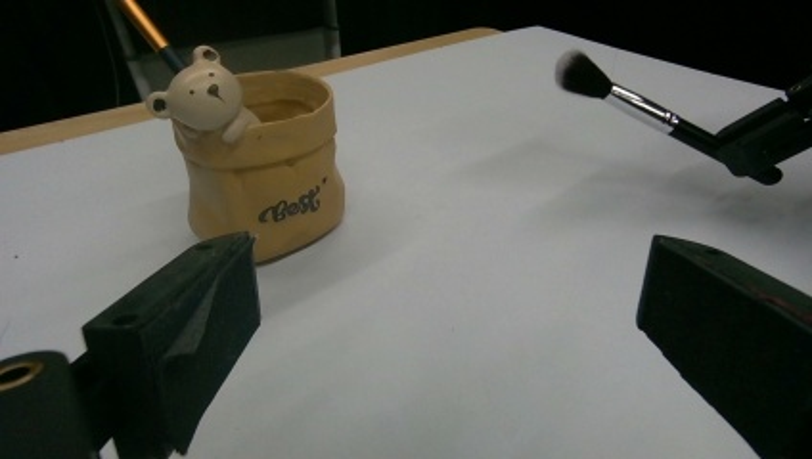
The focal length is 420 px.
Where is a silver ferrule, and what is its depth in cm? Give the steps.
Location: (638, 108)
Edge pixels: (611, 93), (676, 126)
Size in the image = √((676 − 611)² + (126 − 93)²) = 73 px
True size ≈ 4.4 cm
Distance from the camera = focal length × true size ÷ size in the image = 420 × 4.4 ÷ 73 = 25.3 cm
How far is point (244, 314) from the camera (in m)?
0.083
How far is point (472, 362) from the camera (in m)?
0.180
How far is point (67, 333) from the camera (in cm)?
18.5
